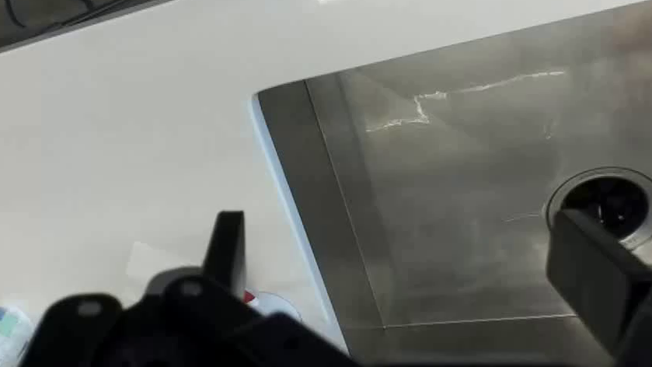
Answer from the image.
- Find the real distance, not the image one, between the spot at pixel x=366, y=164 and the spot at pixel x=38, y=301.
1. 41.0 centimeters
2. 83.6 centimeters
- 1. 41.0 centimeters
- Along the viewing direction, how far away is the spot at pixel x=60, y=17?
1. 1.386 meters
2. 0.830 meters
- 1. 1.386 meters
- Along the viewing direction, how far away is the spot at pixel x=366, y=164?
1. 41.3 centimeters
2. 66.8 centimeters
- 2. 66.8 centimeters
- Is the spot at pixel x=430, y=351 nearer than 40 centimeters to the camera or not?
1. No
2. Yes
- 1. No
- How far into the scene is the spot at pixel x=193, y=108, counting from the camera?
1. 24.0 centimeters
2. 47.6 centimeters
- 2. 47.6 centimeters
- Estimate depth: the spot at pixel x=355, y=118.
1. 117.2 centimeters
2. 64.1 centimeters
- 2. 64.1 centimeters
